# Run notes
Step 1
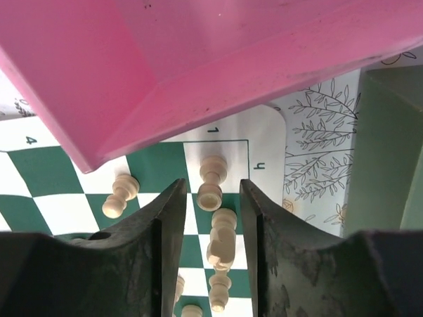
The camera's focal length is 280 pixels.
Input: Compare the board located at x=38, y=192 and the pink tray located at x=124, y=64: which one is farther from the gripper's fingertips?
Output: board
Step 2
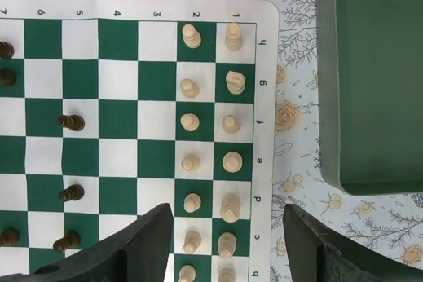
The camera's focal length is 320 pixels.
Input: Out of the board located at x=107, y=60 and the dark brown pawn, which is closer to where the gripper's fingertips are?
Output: board
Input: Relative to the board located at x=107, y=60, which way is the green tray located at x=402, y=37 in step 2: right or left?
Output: right
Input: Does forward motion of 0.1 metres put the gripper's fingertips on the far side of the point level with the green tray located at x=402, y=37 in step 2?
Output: Nope
